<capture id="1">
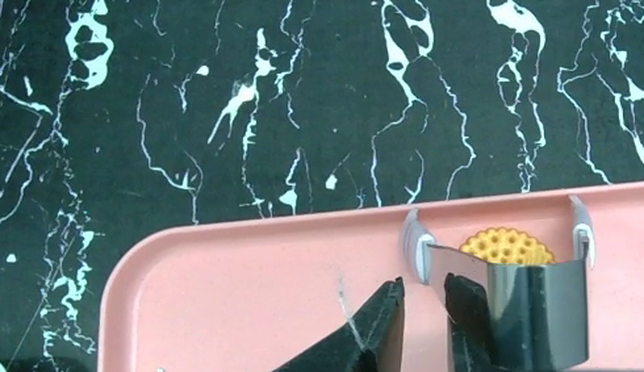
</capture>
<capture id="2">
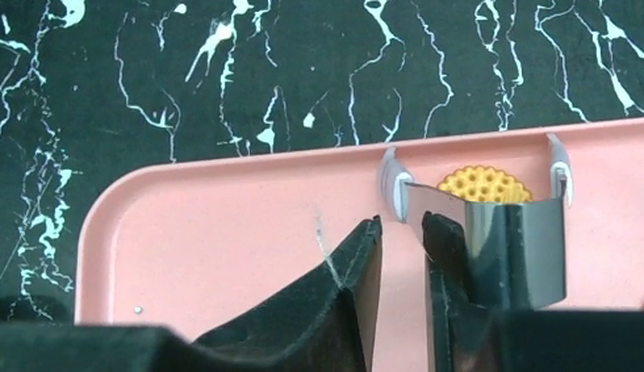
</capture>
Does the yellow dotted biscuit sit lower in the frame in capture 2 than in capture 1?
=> No
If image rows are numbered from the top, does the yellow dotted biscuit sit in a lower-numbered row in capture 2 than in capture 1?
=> Yes
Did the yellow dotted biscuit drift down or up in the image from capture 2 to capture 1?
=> Down
